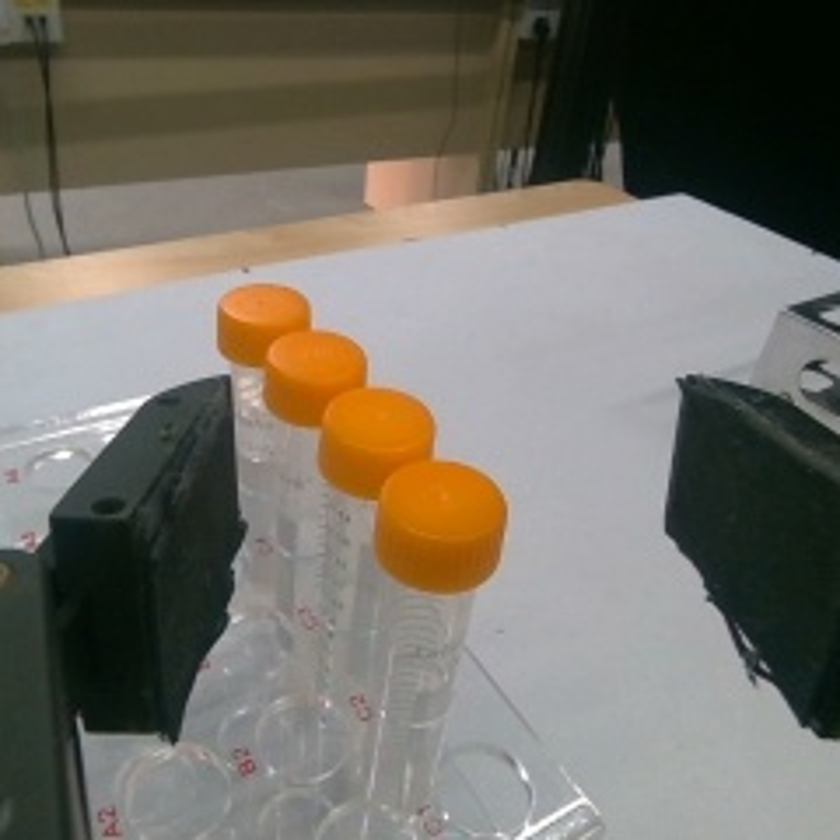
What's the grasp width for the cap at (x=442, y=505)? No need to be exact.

2 cm

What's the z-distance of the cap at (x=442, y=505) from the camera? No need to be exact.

12 cm

